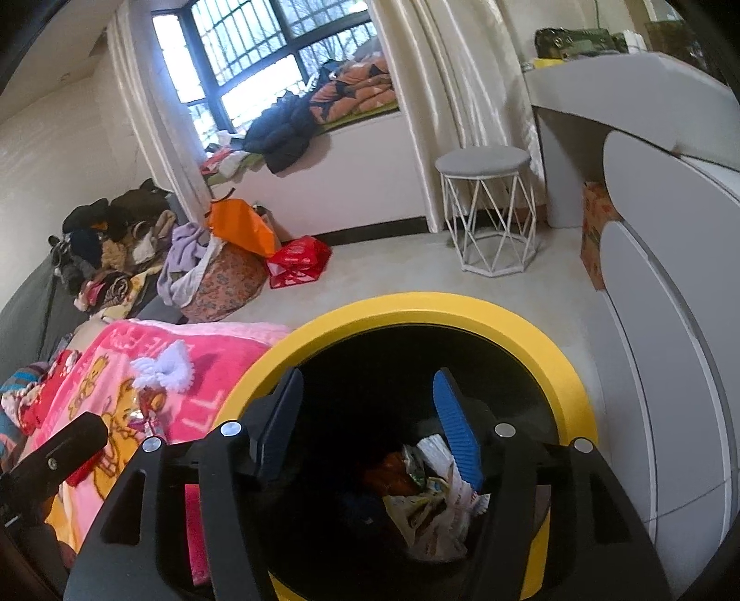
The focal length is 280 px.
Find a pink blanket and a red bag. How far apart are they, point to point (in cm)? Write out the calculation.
Pink blanket: at (222, 351), depth ≈ 30.8 cm
Red bag: at (301, 259), depth ≈ 143.6 cm
Gap across the image ≈ 33.2 cm
Depth gap = 143.6 - 30.8 = 112.8 cm
Total distance = sqrt(gap across the image^2 + depth gap^2) = sqrt(33.2^2 + 112.8^2) = 117.6 cm
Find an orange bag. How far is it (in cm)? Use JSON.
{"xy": [235, 222], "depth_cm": 134.2}
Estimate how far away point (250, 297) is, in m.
1.480
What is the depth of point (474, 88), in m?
0.793
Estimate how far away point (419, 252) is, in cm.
131.1
